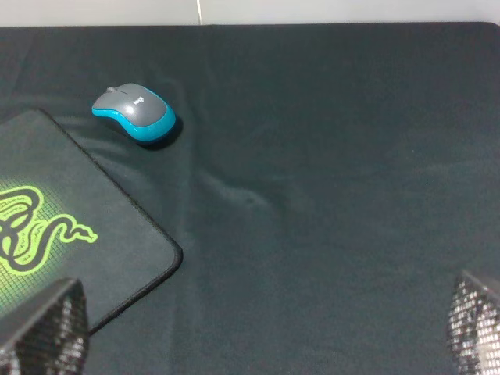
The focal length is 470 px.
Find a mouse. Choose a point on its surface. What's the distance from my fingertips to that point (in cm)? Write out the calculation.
Where the fingertips would meet: pixel (266, 310), depth ≈ 12.0 cm
Mouse: pixel (134, 112), depth ≈ 46.4 cm
Ahead = object depth − fingertip depth = 46.4 − 12.0 = 34.4 cm
Right of the fingertips ≈ -11.6 cm
Down from the fingertips ≈ -10.7 cm
Straight-line distance = √(ahead² + right² + down²) = √(34.4² + (-11.6)² + (-10.7)²) = 37.8 cm
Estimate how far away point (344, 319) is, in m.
0.362
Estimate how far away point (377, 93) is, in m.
0.531
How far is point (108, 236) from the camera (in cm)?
41.7
